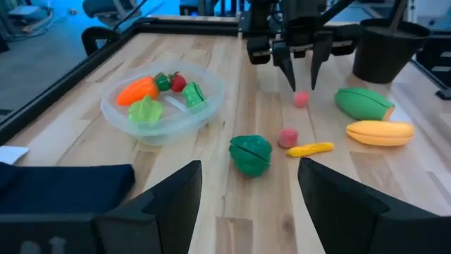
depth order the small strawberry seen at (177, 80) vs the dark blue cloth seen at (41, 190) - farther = small strawberry
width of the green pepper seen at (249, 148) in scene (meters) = 0.047
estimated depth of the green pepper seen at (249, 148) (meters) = 0.266
